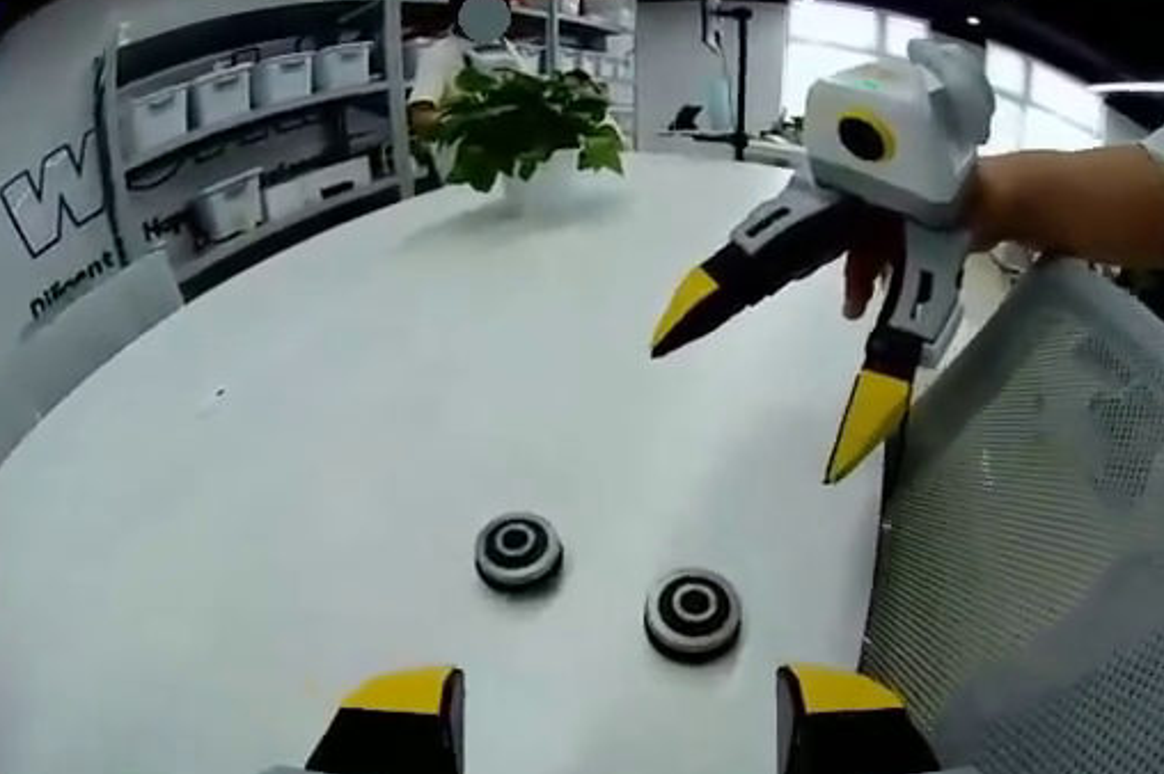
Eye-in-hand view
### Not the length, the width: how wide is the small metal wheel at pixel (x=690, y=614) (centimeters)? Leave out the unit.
4.1

